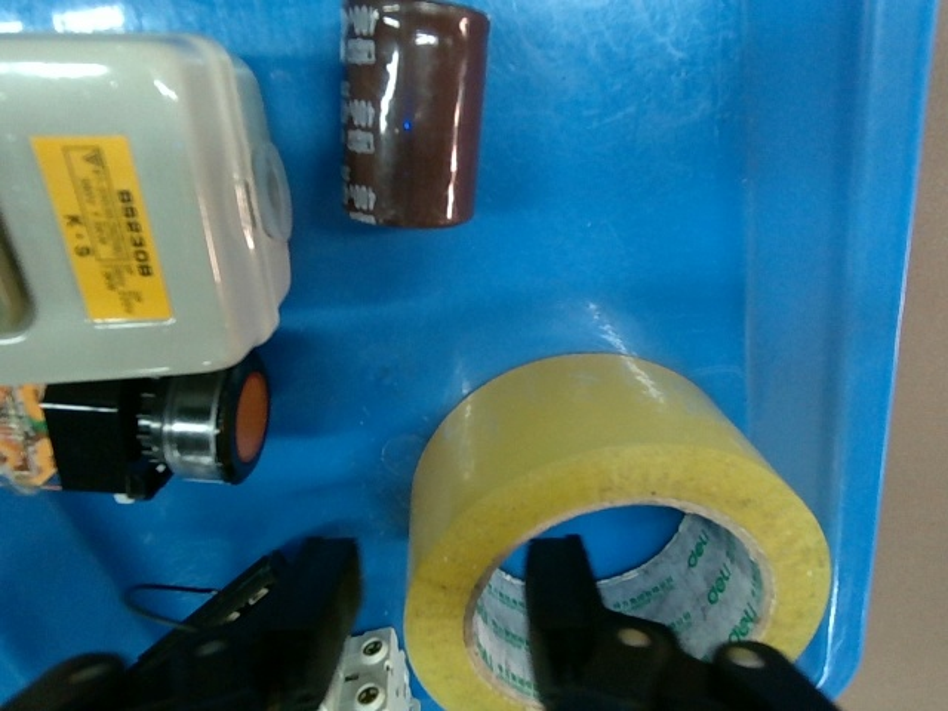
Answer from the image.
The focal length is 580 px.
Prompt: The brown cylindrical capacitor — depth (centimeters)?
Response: 11.0 cm

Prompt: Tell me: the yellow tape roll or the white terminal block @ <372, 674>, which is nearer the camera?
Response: the yellow tape roll

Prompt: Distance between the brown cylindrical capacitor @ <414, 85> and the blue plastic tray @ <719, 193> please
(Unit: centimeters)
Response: 8.6 cm

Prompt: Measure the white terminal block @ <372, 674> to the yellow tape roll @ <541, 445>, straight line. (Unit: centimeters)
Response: 11.4 cm

